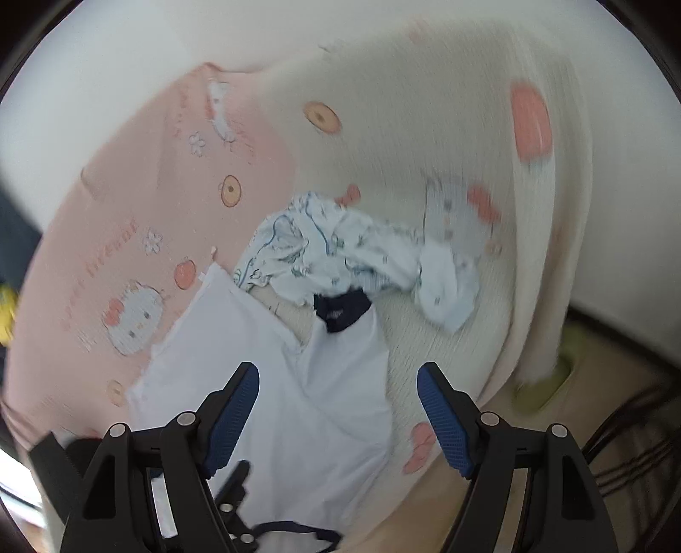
### Give the depth of the spot at (x=414, y=252) relative to the camera. In millimetres, please.
~257 mm.

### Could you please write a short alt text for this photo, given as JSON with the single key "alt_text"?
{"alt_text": "A robot gripper over a cartoon-print cloth with a plain white garment and a crumpled patterned one lying on it."}

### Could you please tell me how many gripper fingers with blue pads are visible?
Two gripper fingers

### Give me the depth of the spot at (x=401, y=379). In millimetres, please.
~234 mm.

### Does the camera see the spot at (x=322, y=505) at a greater distance than the patterned garment seen at (x=341, y=251)? True or false?
False.

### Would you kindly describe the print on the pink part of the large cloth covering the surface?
It has a cartoon white cat face with a red bow, along with small flowers, round shapes and lettering.

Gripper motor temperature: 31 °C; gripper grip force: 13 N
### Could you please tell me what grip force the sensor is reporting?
The reported grip force is 13 N.

